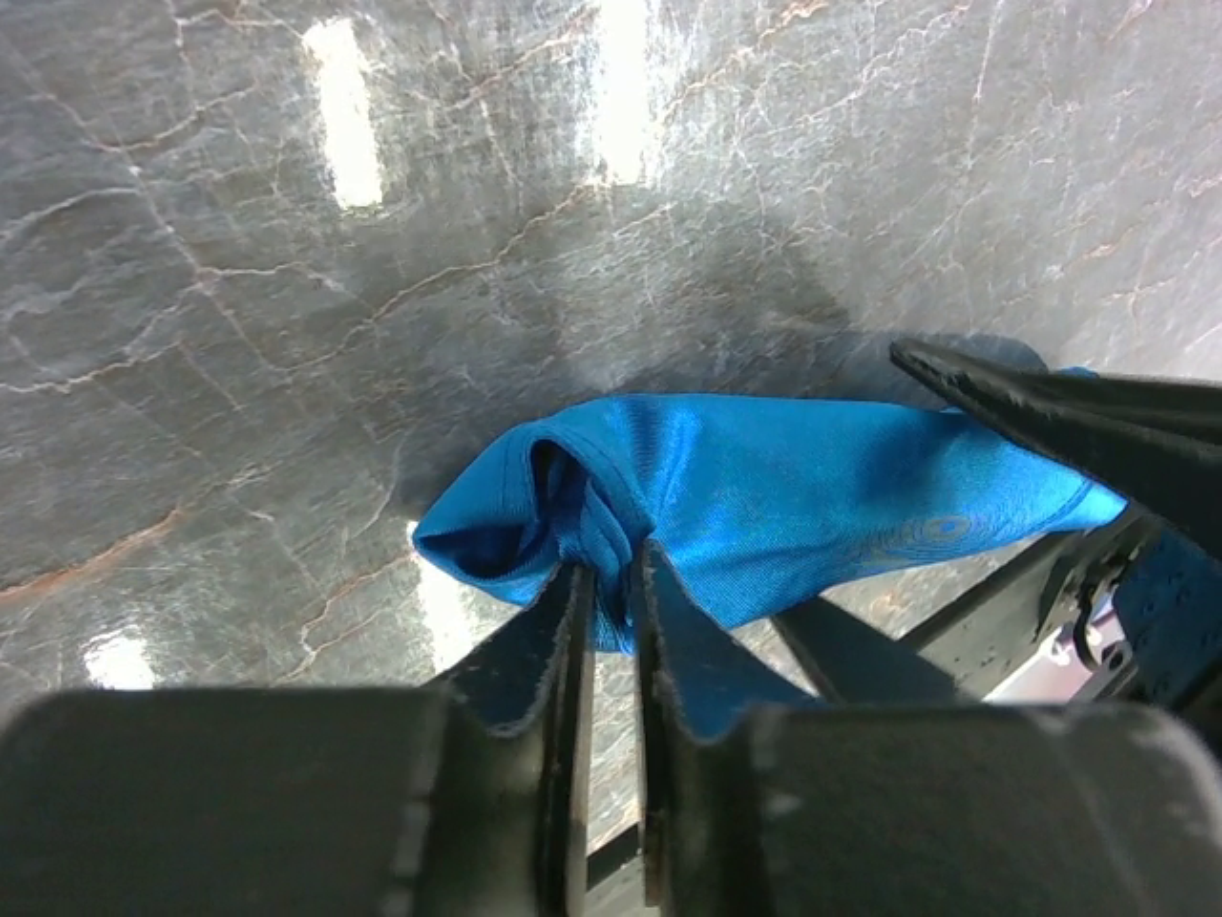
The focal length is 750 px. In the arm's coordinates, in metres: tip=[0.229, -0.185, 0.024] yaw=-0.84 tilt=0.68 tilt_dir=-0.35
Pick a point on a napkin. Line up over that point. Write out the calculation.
Napkin: pixel (802, 497)
Going straight down, the gripper lands at: (562, 507)
Gap right in the image ≈ 0.045 m
Gap up in the image ≈ 0.000 m
Image right, in the arm's axes = (cos(yaw), sin(yaw)) = (cos(-0.84), sin(-0.84)) = (0.667, -0.745)
Image up, in the arm's axes = (-sin(yaw), cos(yaw)) = (0.745, 0.667)
Move = gap right · image right + gap up · image up = 0.045 · (0.667, -0.745) + 0.000 · (0.745, 0.667) = (0.030, -0.034) m
Target = tip + move = (0.229, -0.185) + (0.030, -0.034) = (0.259, -0.219) m
Distance to move = √(0.030² + (-0.034)²) = 0.045 m
Lined up already (within 0.02 m)? 0.045 ≥ 0.02, so no
